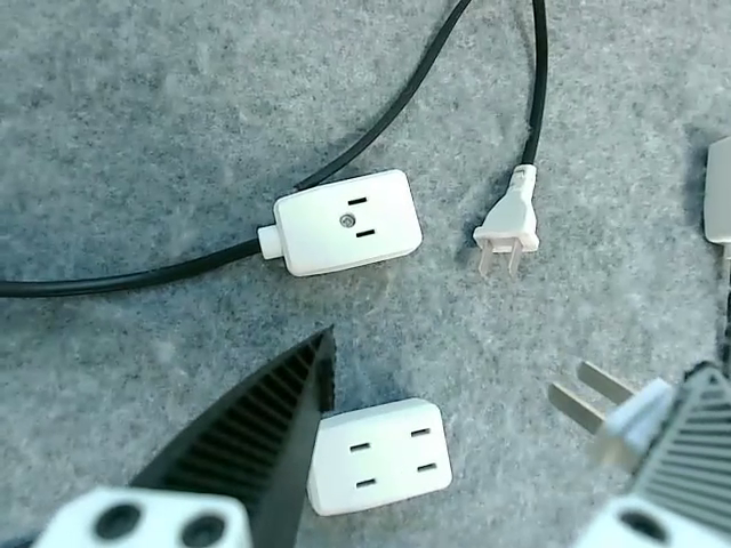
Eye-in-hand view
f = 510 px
Input: The loose plug located at (x=508, y=223) — depth? Give it in millimeters.
Output: 193 mm
Input: The point at (x=142, y=496) — depth? Give it in millimeters.
Output: 76 mm
Input: The small outlet block located at (x=377, y=458) to the single socket located at (x=348, y=223), how far? Give it in millimeters.
Output: 79 mm
Input: Depth-wise, which is further back, the small outlet block located at (x=377, y=458) or the point at (x=328, y=283)?
Output: the point at (x=328, y=283)
